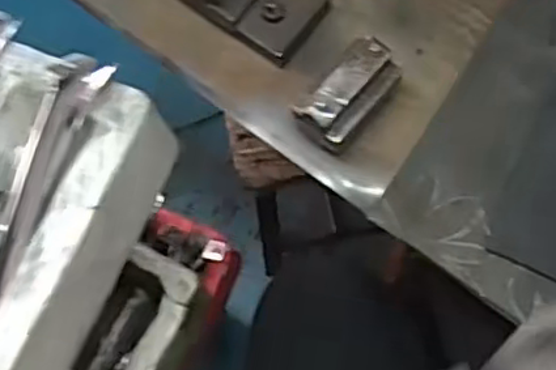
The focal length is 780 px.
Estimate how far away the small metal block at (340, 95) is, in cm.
52.9
